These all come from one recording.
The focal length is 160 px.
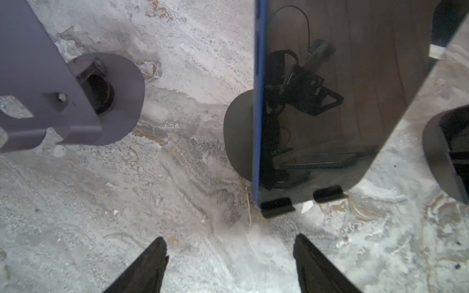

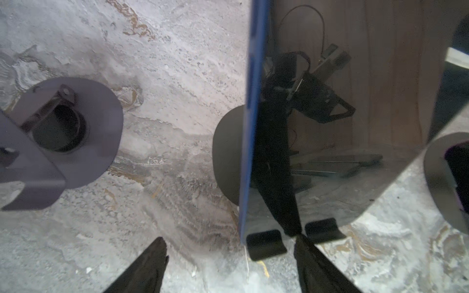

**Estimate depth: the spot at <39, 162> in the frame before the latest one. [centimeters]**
14.0 cm

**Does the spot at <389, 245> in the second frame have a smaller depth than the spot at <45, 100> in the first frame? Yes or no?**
No

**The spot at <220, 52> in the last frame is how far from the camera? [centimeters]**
15.0 cm

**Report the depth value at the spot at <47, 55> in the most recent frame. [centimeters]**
13.7 cm

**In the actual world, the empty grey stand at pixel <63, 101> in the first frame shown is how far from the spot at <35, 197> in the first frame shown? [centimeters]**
9.0 cm

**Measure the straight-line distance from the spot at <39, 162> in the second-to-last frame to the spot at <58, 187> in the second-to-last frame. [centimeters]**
2.8 cm

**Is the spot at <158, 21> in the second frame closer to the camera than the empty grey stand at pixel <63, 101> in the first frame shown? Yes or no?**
No

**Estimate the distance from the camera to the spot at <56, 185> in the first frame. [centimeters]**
13.7 cm

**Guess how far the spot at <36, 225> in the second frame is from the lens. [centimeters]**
11.6 cm

